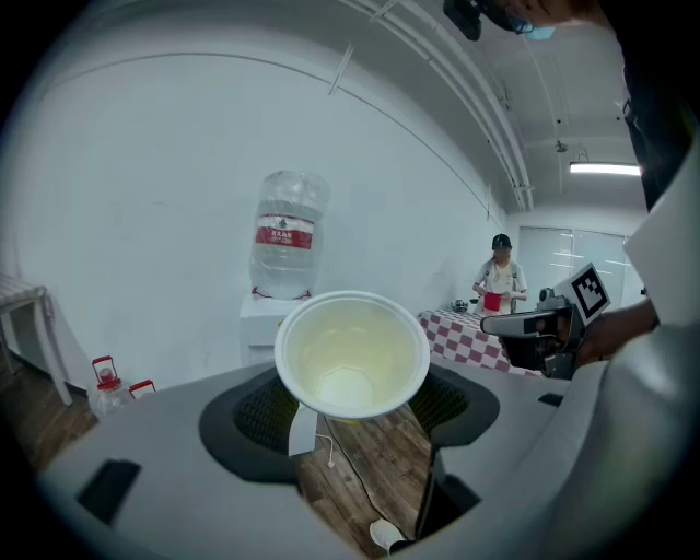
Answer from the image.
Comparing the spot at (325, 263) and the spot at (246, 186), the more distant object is the spot at (325, 263).
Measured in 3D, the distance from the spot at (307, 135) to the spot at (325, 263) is 0.676 m.
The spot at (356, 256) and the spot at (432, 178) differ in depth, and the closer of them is the spot at (356, 256).
